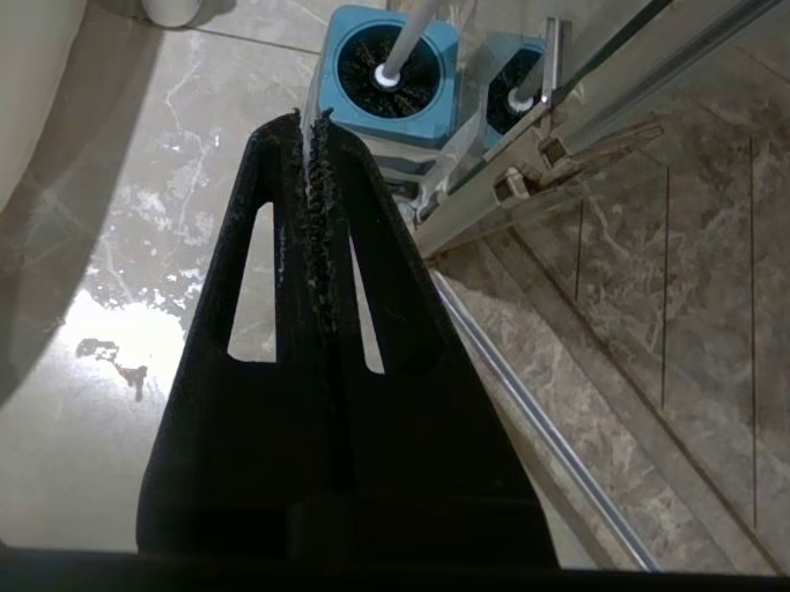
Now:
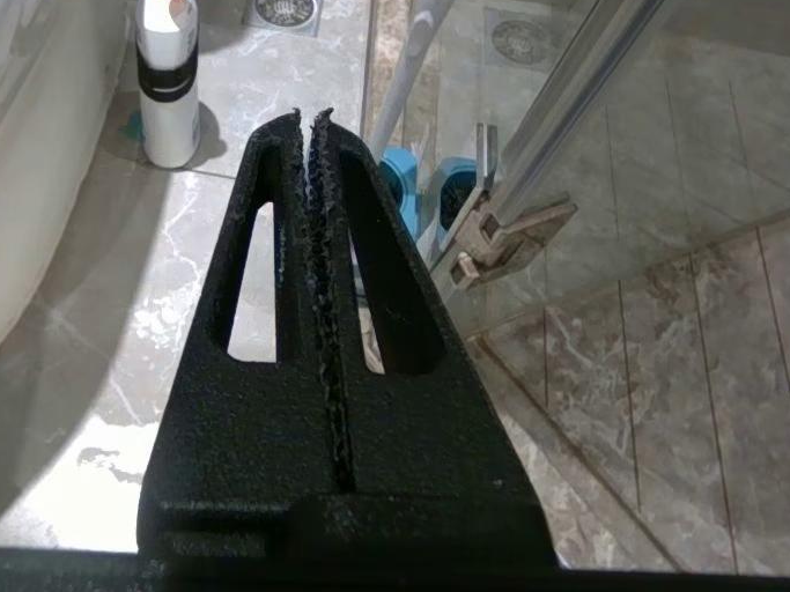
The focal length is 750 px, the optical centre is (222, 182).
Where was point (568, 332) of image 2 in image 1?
[606, 220]
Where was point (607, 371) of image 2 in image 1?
[645, 263]
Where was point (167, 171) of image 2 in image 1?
[168, 30]
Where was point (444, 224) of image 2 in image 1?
[493, 125]
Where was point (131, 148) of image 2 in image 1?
[127, 2]
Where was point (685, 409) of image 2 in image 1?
[723, 304]
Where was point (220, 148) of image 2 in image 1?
[228, 2]
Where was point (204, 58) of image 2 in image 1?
out of view
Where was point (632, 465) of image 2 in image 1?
[659, 362]
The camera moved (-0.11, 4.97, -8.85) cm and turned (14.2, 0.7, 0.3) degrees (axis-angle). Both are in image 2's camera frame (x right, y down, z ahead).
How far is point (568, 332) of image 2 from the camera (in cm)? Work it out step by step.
Same point in image 1: (606, 220)
Lens distortion: small
Without the rotation = (606, 220) rotated by (-14.2, -0.7, -0.3) degrees = (612, 410)
Disparity in y = 410 − 332 = 78 px
Pixels from centre = 410 − 182 = 228 px
Depth = (focal length × move down − pixels from centre × move ahead) / disparity = (750 × 4.97 − 228 × (-8.85)) / 78 = (3727.5 − (-2017.8)) / 78 = 5745.3 / 78 = 73.7 cm
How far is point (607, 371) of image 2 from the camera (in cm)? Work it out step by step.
Same point in image 1: (645, 263)
Lens distortion: small
Without the rotation = (645, 263) rotated by (-14.2, -0.7, -0.3) degrees = (659, 457)
Disparity in y = 457 − 371 = 86 px
Pixels from centre = 457 − 182 = 275 px
Depth = (focal length × move down − pixels from centre × move ahead) / disparity = (750 × 4.97 − 275 × (-8.85)) / 86 = (3727.5 − (-2433.75)) / 86 = 6161.25 / 86 = 71.6 cm
